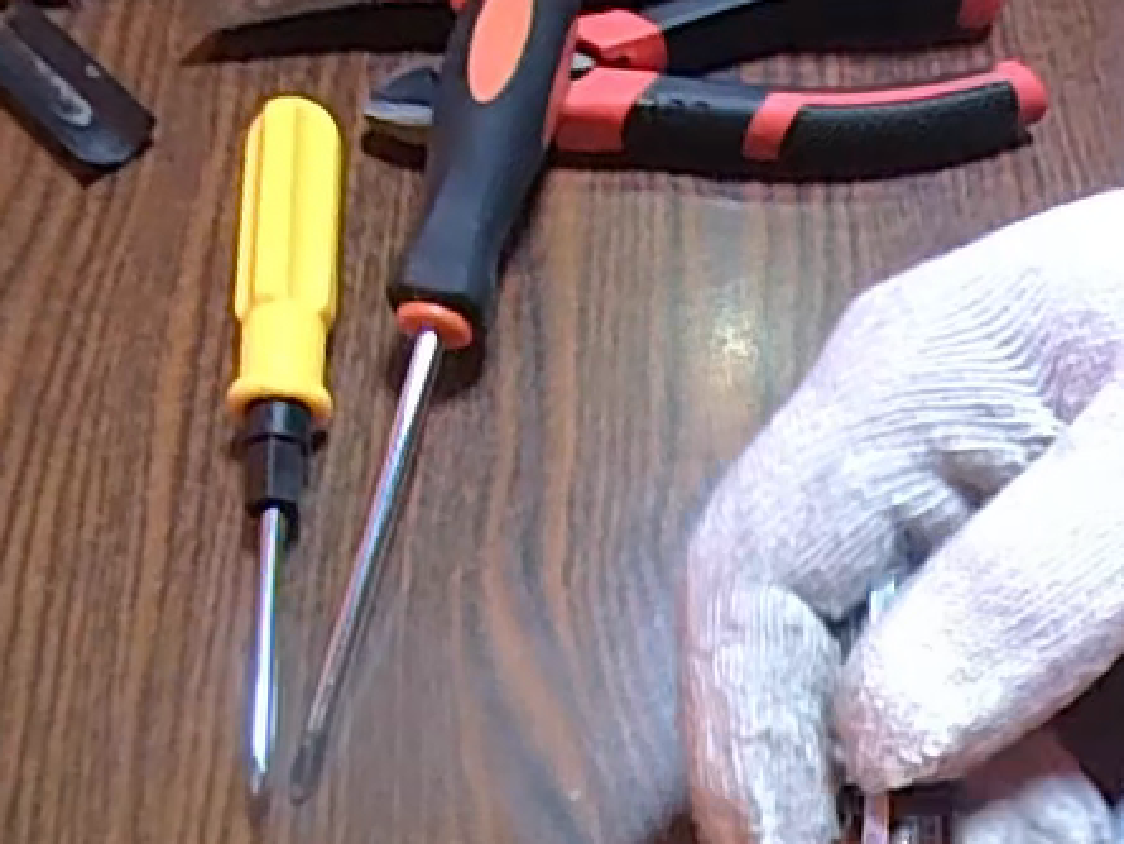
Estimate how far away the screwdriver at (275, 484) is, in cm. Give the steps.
Edges: (297, 97), (257, 796)
Physical size across the view ~ 14.7 cm
Apparent size = sqrt((297 - 257)**2 + (796 - 97)**2) = 700 px
Focal length ~ 1420 px
Depth = focal length * physical size / apparent size = 1420 * 14.7 / 700 = 29.8 cm
